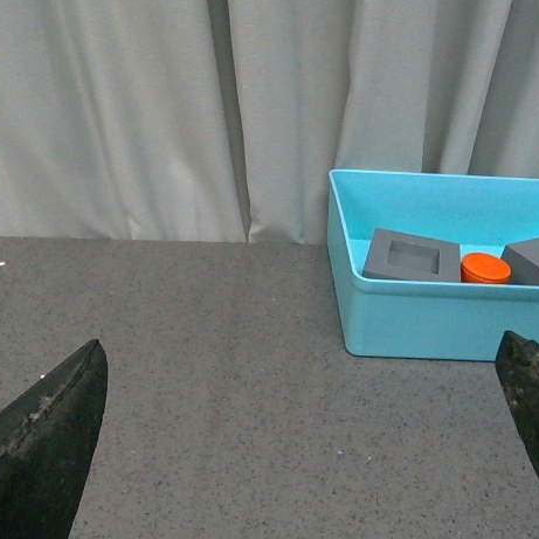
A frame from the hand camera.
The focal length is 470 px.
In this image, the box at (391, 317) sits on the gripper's right.
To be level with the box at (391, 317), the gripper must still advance 10.6 in.
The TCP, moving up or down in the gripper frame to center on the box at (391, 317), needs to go 7.4 in down.
